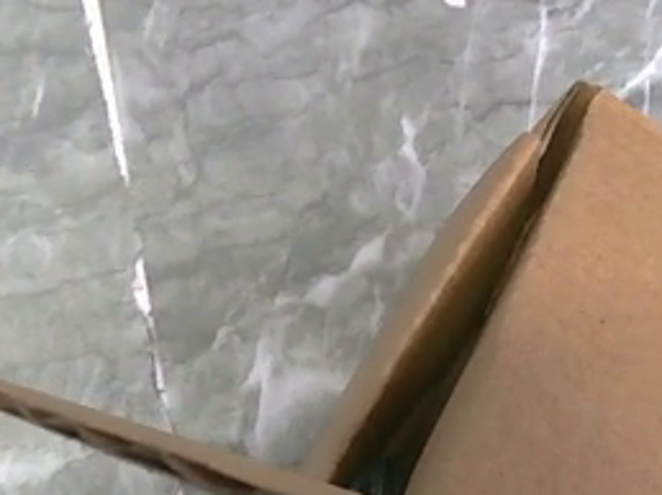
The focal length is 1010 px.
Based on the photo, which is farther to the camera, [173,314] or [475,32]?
[475,32]

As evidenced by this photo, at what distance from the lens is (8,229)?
0.176 metres

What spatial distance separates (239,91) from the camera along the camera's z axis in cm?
19.1

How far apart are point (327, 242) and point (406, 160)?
23 mm

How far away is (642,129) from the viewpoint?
160mm

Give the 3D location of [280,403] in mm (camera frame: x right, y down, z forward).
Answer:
(-9, 28, 180)

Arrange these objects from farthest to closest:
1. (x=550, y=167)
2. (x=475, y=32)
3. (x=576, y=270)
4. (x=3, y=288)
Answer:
(x=475, y=32)
(x=3, y=288)
(x=550, y=167)
(x=576, y=270)

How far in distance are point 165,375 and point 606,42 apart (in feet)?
0.374

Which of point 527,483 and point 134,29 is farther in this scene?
point 134,29

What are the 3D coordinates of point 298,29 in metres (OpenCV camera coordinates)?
(-0.005, -0.040, 0.196)

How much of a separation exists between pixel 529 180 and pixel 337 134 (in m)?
0.054

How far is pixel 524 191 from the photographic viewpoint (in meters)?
0.146

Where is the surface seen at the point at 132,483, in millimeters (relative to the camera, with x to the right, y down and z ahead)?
(-33, 40, 171)

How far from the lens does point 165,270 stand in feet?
0.592

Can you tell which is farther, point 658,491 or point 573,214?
point 573,214

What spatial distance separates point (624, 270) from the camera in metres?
0.134

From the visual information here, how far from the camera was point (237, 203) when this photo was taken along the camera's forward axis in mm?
186

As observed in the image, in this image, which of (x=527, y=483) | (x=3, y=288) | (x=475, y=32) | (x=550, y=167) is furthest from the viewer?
(x=475, y=32)

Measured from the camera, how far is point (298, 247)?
0.614ft

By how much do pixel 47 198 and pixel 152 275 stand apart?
21 millimetres

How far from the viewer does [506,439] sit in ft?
0.350

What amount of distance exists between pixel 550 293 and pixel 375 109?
80 millimetres

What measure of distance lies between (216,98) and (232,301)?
37mm
